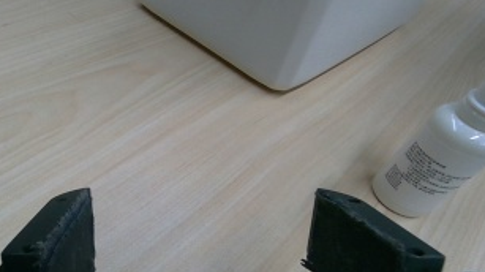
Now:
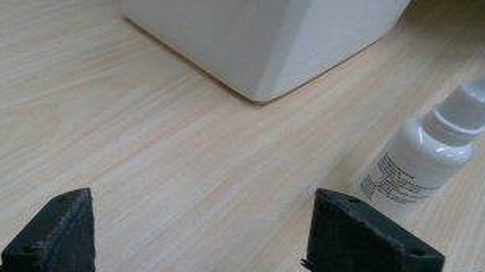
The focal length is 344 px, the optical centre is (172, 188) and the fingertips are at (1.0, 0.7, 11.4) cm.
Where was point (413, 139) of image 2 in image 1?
[445, 127]
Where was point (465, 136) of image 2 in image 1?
out of view
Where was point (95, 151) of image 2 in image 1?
[114, 138]
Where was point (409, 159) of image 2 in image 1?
[441, 147]
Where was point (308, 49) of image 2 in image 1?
[332, 35]
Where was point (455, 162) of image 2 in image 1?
out of view
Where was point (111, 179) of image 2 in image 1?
[130, 167]
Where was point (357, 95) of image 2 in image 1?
[380, 84]
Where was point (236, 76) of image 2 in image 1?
[255, 64]
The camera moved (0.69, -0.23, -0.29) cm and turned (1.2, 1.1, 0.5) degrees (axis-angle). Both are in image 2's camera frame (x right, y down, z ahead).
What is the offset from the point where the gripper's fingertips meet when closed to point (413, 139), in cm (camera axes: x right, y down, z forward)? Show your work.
Same point in image 1: (445, 127)
Lens distortion: small
With the camera's turn undone = (445, 127) rotated by (-1.2, -1.1, -0.5) degrees = (433, 133)
Parallax in x = 433 - 413 = 20 px
Pixels from centre = 433 - 172 = 261 px
Depth = (focal length · move right - pixels from centre · move ahead) / parallax = (344 · 0.69 - 261 · (-0.29)) / 20 = (237.36 - (-75.69)) / 20 = 313.05 / 20 = 15.7 cm
Right of the camera = (x - centre x) · depth / focal length = (413 - 172) · 15.7 / 344 = 11.0 cm
Down from the camera = (y - centre y) · depth / focal length = (139 - 188) · 15.7 / 344 = -2.2 cm
From the fingertips = (right, down, depth) - fingertips = (11.0, -2.2, 15.7) - (1.0, 0.7, 11.4) = (10.0, -2.9, 4.3) cm
Is that point where the fingertips would close? no
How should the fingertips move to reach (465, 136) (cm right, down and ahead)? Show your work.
Same point in image 1: out of view, so can't triangulate
Depth by eye ≈ 13.7 cm
Right of the camera = (x - centre x) · depth / focal length = (465 - 172) · 13.7 / 344 = 11.7 cm
Down from the camera = (y - centre y) · depth / focal length = (136 - 188) · 13.7 / 344 = -2.1 cm
From the fingertips = (right, down, depth) - fingertips = (11.7, -2.1, 13.7) - (1.0, 0.7, 11.4) = (10.7, -2.8, 2.3) cm
Is that point where the fingertips would close? no
